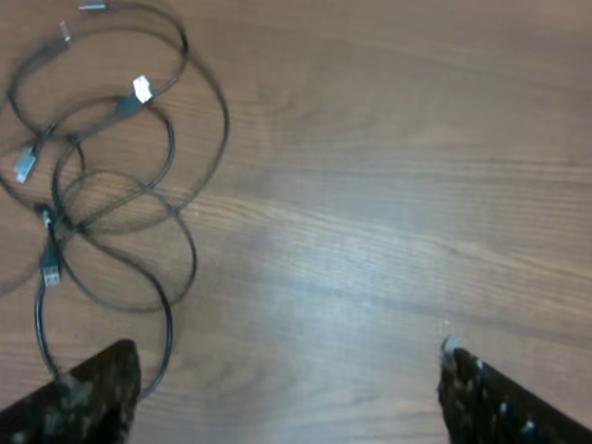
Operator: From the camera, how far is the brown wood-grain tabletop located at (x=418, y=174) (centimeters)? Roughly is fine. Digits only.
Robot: 43
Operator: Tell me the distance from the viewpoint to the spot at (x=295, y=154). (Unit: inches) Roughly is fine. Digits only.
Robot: 17
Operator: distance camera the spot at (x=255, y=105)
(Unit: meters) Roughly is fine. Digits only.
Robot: 0.43
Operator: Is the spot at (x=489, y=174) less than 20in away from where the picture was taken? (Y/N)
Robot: Y
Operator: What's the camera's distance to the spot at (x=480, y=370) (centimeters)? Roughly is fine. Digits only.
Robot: 8
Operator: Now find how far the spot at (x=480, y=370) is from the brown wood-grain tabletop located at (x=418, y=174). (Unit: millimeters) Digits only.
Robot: 374
